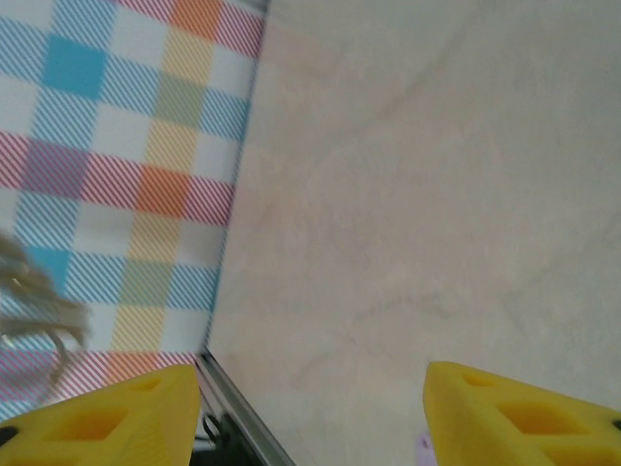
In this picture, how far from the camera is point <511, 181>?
24.1 cm
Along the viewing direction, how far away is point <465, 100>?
28.4 cm
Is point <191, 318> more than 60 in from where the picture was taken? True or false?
false
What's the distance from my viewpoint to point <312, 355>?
40.4 cm
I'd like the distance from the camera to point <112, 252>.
68.8 cm
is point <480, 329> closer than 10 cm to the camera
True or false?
false
